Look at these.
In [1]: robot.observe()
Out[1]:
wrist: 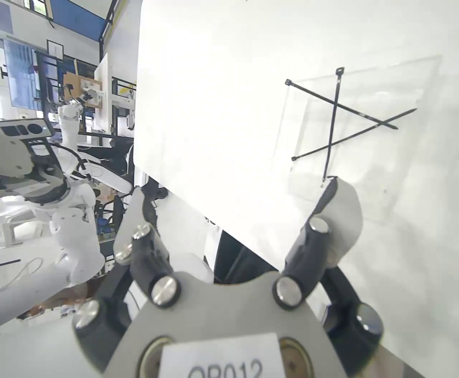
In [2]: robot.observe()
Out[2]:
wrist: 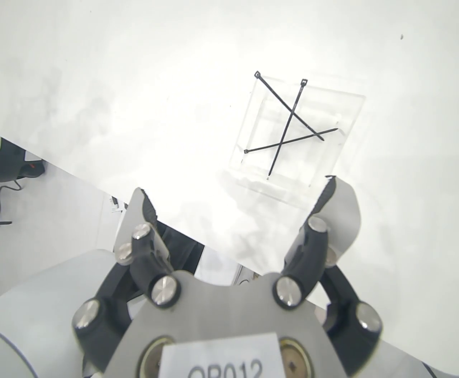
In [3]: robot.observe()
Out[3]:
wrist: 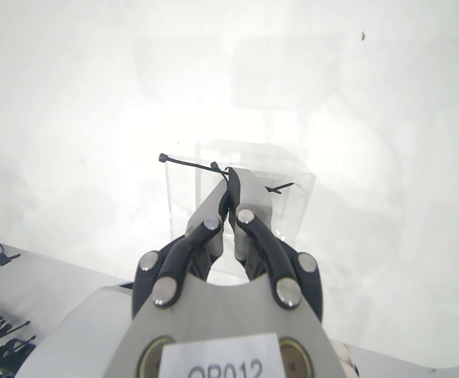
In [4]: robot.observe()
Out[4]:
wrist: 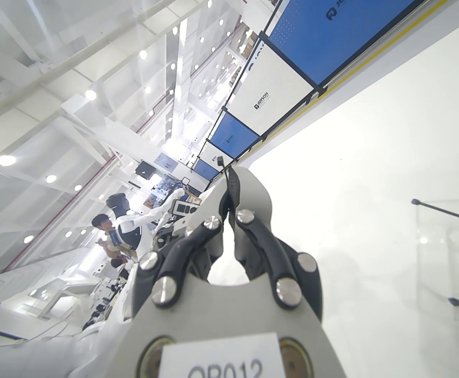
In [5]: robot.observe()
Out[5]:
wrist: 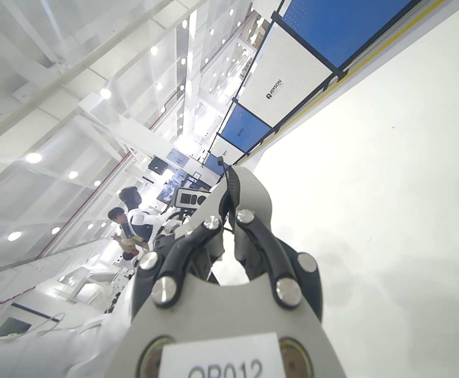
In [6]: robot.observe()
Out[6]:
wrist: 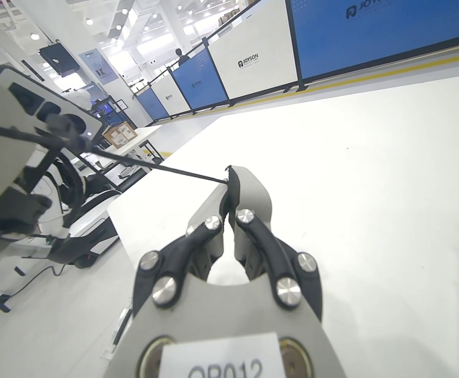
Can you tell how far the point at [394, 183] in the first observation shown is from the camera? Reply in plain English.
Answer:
It's roughly 12.7 cm from the lens.
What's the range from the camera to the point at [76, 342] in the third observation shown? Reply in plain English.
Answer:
Approximately 29.9 cm.
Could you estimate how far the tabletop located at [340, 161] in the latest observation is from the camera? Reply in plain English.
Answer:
Around 26.3 cm.
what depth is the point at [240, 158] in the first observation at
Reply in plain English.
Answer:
It's about 26.4 cm away.
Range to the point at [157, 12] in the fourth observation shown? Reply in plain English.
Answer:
Depth: 340.8 cm.
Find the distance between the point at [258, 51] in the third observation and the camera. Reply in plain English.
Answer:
10.5 cm or so.
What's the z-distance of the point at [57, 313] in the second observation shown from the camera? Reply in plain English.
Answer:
Roughly 25.5 cm from the viewpoint.
